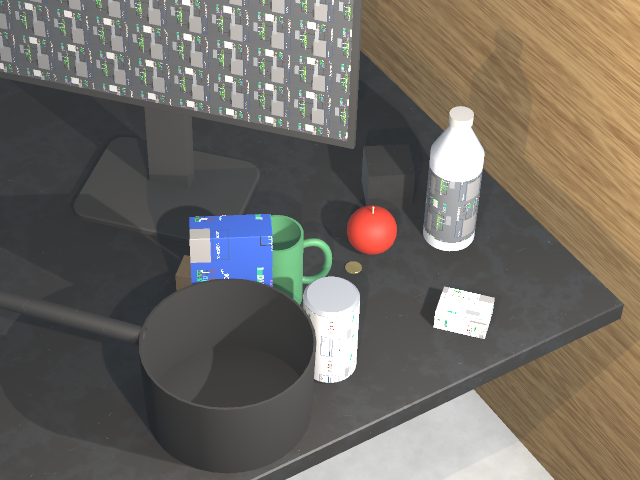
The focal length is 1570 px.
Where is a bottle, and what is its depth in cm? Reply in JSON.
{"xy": [454, 184], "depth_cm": 196.6}
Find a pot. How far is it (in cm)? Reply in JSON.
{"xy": [214, 367], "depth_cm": 188.7}
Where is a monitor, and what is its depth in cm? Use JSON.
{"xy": [184, 78], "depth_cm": 196.3}
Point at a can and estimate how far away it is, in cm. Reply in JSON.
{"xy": [333, 326], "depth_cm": 180.5}
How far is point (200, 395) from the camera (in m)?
1.855
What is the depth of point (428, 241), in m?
2.055
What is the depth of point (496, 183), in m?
2.144
